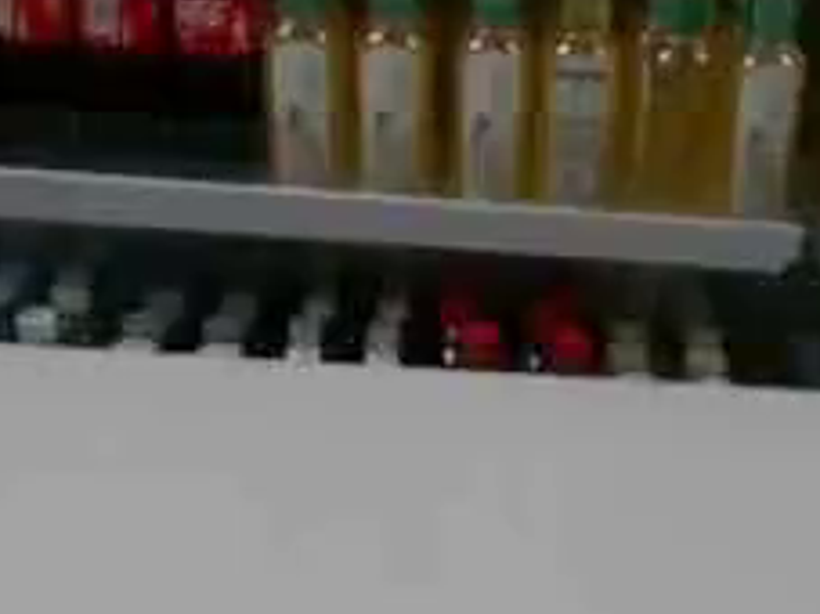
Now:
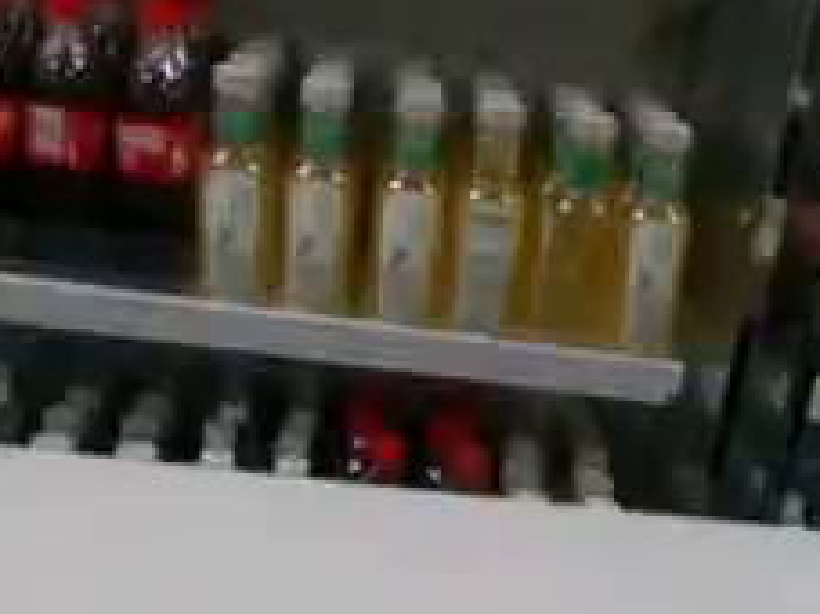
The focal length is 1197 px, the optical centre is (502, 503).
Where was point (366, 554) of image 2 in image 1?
[444, 449]
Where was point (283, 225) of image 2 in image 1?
[357, 99]
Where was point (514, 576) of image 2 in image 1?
[618, 467]
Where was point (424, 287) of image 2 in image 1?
[512, 158]
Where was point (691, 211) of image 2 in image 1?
[807, 52]
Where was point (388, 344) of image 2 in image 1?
[475, 224]
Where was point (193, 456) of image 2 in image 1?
[277, 355]
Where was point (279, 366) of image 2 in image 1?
[362, 255]
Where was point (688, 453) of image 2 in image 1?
[812, 325]
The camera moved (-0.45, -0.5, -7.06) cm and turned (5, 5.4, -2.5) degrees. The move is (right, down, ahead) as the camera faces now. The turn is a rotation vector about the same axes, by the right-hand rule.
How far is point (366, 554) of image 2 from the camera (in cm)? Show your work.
Same point in image 1: (444, 449)
Lens distortion: small
Corrected for the turn = (444, 449) rotated by (-5, -5.4, 2.5) degrees = (330, 549)
Parallax in x = 330 - 366 = -36 px
Pixels from centre = 330 - 502 = -172 px
Depth = (focal length · move right - pixels from centre · move ahead) / parallax = (1197 · (-0.45) - (-172) · (-7.06)) / (-36) = (-538.65 - 1214.32) / (-36) = -1752.97 / (-36) = 48.7 cm
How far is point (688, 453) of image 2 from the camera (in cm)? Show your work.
Same point in image 1: (812, 325)
Lens distortion: small
Corrected for the turn = (812, 325) rotated by (-5, -5.4, 2.5) degrees = (697, 444)
Parallax in x = 697 - 688 = 9 px, too small to triangulate
Estimated depth ≈ 104.6 cm
